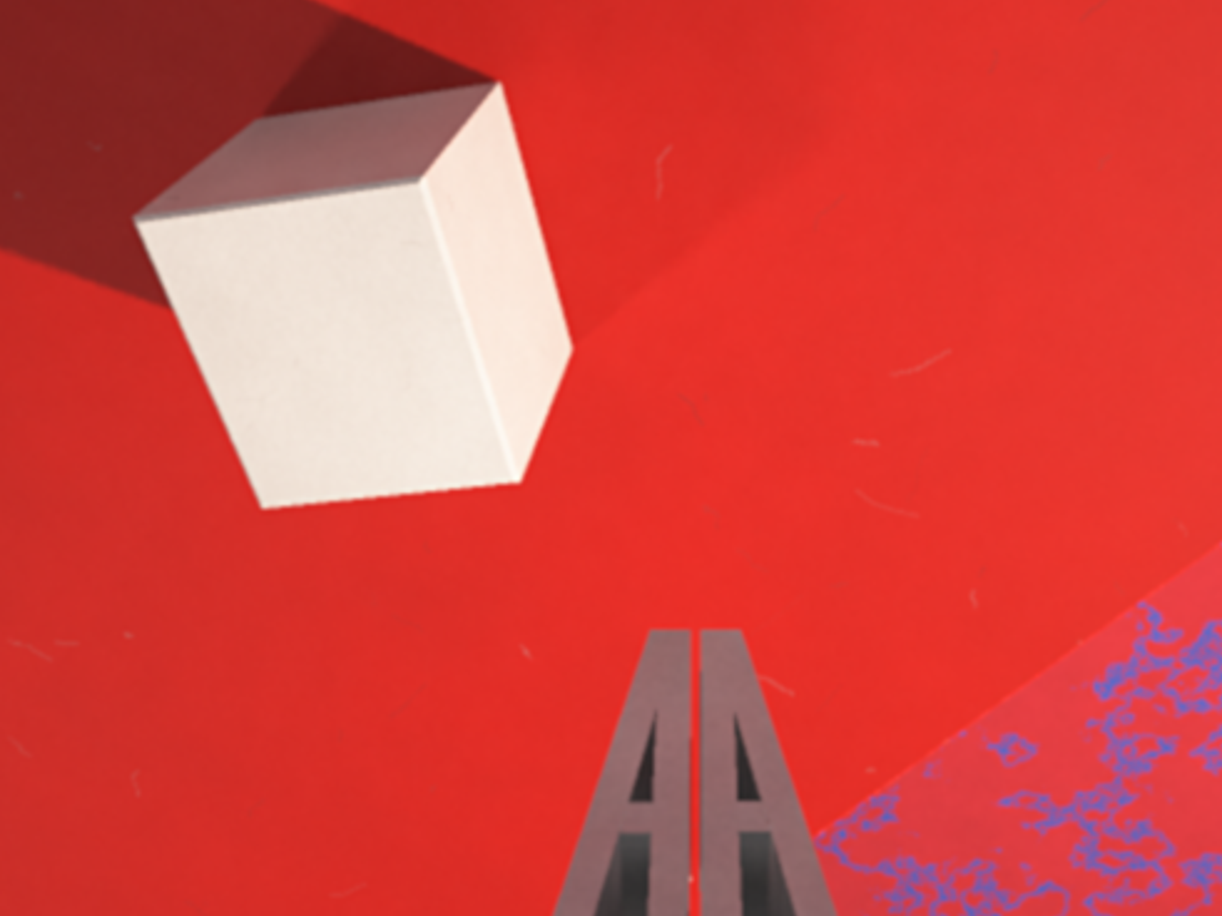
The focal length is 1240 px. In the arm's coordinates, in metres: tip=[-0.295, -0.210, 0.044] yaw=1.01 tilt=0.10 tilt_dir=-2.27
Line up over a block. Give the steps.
Block: at (367, 297)
Going straight down, the gripper lands at: (757, 255)
Error right in the image ≈ -0.050 m
Error up in the image ≈ 0.010 m, ignoring height (the point only appears below the landing spot because of the viewpoint)
Image right, in the arm's axes = (cos(yaw), sin(yaw)) = (cos(1.01), sin(1.01)) = (0.532, 0.847)
Image up, in the arm's axes = (-sin(yaw), cos(yaw)) = (-0.847, 0.532)
Move = error right · image right + error up · image up = -0.050 · (0.532, 0.847) + 0.010 · (-0.847, 0.532) = (-0.035, -0.037) m
Target = tip + move = (-0.295, -0.210) + (-0.035, -0.037) = (-0.330, -0.247) m
Distance to move = √((-0.035)² + (-0.037)²) = 0.051 m
Lined up before the move (within 0.02 m)? 0.051 ≥ 0.02, so no
